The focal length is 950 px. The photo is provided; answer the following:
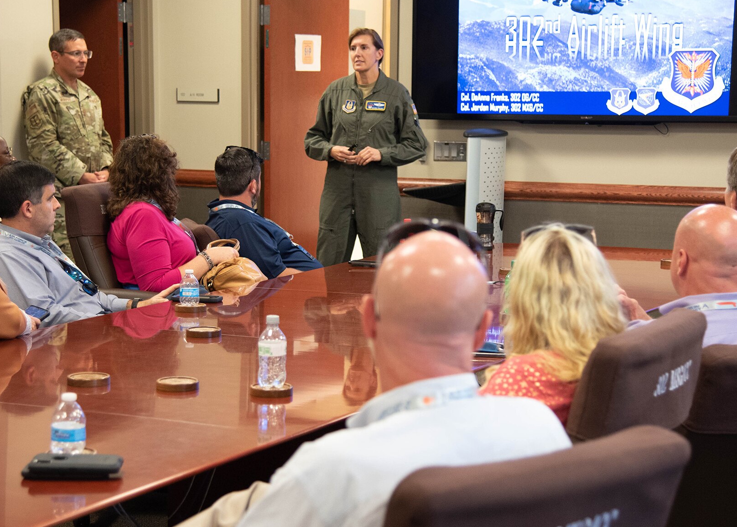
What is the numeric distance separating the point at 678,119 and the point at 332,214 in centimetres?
221

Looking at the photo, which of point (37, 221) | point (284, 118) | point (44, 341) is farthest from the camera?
point (284, 118)

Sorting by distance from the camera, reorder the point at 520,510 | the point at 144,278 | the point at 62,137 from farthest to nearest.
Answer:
the point at 62,137
the point at 144,278
the point at 520,510

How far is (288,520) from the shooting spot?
1.04 metres

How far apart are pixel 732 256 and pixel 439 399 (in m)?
1.34

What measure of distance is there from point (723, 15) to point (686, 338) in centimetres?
467

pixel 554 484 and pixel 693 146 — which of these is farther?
pixel 693 146

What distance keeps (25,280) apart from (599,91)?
158 inches

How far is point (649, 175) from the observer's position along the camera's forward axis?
598cm

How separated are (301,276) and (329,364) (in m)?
1.55

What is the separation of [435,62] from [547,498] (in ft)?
18.2

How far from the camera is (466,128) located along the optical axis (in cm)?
631

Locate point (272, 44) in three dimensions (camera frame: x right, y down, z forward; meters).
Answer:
(-0.68, -1.55, 6.76)

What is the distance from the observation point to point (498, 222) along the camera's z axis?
605 cm

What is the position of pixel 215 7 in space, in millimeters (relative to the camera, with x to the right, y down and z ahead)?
(-1089, -1826, 6804)

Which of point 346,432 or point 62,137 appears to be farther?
point 62,137

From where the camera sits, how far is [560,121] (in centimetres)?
603

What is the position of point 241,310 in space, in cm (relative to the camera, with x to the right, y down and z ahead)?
(-42, 15, 314)

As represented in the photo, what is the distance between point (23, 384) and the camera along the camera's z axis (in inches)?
84.4

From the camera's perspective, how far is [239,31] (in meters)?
6.75

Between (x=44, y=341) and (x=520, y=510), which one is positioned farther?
(x=44, y=341)

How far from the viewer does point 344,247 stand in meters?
5.82

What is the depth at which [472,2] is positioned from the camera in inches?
242
